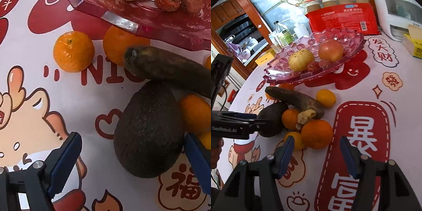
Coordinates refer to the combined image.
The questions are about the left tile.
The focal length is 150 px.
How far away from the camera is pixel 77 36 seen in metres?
0.124

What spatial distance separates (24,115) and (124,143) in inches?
4.60

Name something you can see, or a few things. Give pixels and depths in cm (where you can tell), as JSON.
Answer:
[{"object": "blackened banana", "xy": [183, 76], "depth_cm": 11.2}, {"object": "avocado", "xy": [149, 132], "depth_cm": 9.6}, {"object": "counter", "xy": [17, 85], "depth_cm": 15.6}, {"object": "pink glass dish", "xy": [205, 31]}]

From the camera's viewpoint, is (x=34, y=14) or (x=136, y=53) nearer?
(x=136, y=53)

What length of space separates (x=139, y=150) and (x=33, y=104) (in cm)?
12.1

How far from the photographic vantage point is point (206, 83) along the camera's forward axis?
0.112 metres

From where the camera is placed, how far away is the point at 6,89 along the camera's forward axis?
0.513 ft

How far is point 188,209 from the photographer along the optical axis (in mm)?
132

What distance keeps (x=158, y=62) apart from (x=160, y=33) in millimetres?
21

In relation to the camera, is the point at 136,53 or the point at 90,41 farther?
the point at 90,41

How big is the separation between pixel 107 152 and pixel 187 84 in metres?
0.099

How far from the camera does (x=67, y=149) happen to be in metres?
0.097

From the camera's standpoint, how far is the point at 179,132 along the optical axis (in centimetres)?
10.1

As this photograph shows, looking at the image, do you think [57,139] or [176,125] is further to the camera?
[57,139]

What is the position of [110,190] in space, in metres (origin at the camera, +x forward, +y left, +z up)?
(0.140, -0.002, -0.089)

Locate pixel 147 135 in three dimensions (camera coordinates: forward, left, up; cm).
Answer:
(9.6, -2.8, -2.0)

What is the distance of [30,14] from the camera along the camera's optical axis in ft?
0.549

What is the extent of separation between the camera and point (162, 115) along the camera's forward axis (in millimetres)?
99
